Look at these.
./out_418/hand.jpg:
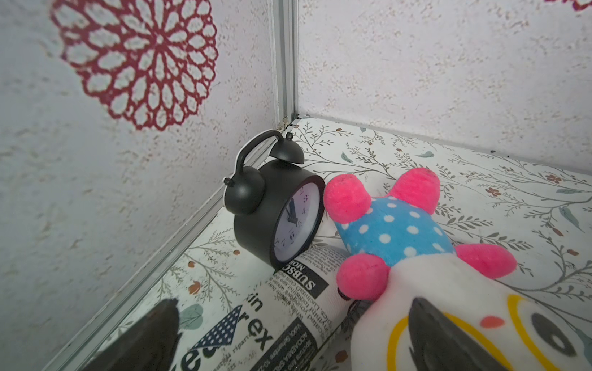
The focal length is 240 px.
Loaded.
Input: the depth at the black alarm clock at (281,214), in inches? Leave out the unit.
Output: 7.4
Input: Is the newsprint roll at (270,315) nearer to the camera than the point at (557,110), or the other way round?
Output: newsprint roll at (270,315)
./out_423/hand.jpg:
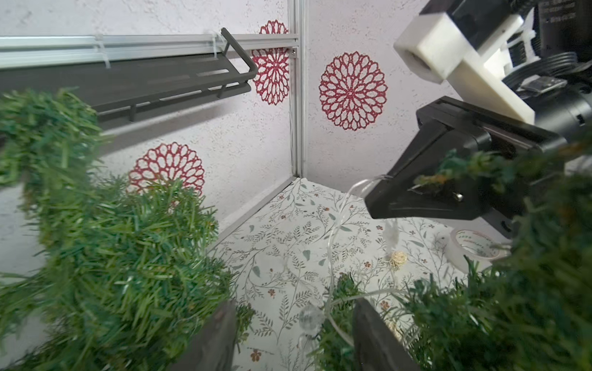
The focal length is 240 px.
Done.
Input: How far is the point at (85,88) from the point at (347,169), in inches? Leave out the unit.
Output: 26.9
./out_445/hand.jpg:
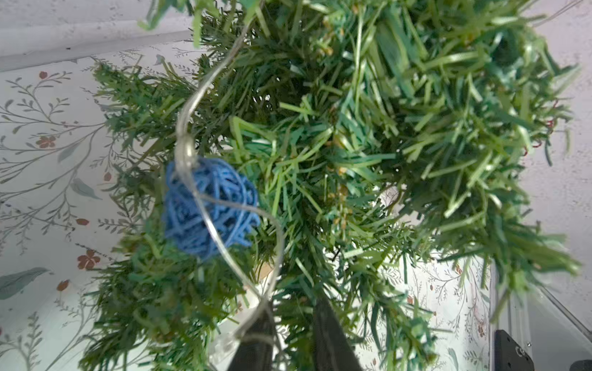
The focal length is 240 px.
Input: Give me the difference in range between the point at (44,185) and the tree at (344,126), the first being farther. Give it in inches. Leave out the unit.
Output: 5.8
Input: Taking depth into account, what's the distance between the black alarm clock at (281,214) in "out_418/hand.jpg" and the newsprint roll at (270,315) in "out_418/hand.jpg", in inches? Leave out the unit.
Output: 2.6
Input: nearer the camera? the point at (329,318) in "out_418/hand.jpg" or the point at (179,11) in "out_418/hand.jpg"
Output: point at (329,318) in "out_418/hand.jpg"
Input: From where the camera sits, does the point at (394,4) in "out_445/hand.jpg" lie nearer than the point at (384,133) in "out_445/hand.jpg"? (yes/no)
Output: Yes
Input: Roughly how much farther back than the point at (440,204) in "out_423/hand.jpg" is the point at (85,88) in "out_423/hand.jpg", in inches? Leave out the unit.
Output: 4.5
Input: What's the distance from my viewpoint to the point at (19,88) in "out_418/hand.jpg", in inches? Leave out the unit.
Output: 6.6
